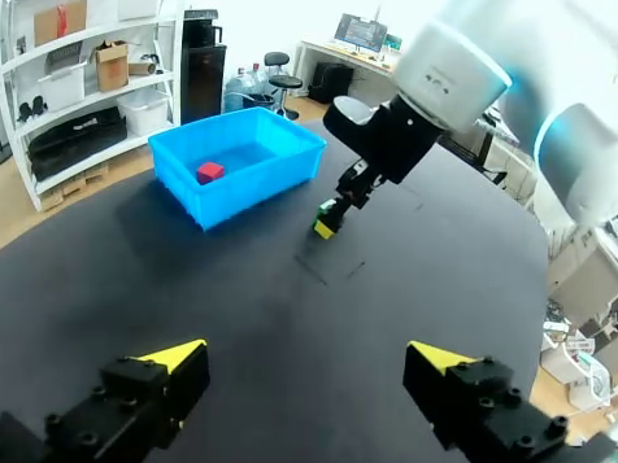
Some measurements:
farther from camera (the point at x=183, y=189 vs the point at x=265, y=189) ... point at x=265, y=189
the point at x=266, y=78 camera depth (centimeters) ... 217.1
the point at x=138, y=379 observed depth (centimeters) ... 6.3
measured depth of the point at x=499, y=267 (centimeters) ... 41.0
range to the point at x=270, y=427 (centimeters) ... 18.9
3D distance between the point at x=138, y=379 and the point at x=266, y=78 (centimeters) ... 256.8
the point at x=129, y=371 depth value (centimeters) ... 6.6
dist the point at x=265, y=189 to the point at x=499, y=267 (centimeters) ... 42.8
